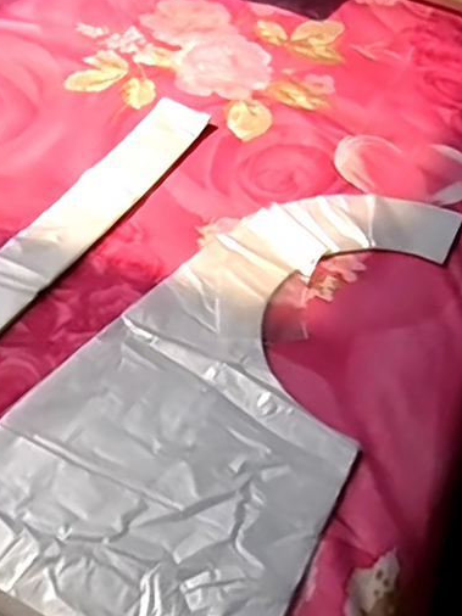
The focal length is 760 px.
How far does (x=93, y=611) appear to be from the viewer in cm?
40.9

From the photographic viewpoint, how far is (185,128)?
0.679 m

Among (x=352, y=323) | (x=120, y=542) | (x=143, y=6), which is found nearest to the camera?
(x=120, y=542)

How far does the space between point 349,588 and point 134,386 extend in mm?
179

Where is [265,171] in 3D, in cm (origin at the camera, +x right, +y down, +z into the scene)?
(3.0, -12.1, 66.0)

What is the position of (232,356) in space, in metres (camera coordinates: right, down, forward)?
(0.001, 0.032, 0.521)

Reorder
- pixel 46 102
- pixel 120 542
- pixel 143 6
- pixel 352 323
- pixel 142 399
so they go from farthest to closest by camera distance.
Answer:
pixel 143 6
pixel 46 102
pixel 352 323
pixel 142 399
pixel 120 542

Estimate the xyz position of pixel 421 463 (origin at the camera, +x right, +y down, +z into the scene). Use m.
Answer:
(0.120, 0.097, 0.485)

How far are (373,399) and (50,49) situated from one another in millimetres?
497

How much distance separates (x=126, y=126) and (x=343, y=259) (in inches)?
9.83

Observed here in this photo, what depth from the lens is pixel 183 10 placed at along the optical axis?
2.725ft

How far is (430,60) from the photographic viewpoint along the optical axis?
2.606 feet

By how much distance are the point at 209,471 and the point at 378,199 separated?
285 millimetres

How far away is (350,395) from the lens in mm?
508

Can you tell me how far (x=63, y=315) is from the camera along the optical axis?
540 millimetres

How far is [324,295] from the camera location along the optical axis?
0.569 meters

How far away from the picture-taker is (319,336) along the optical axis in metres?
0.542

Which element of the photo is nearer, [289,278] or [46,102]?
[289,278]

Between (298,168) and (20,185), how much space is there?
239 millimetres

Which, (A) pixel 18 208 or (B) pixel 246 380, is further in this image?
(A) pixel 18 208

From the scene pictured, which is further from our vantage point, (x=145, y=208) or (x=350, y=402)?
(x=145, y=208)

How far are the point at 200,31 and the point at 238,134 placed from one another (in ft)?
0.605

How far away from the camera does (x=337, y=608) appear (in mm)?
418
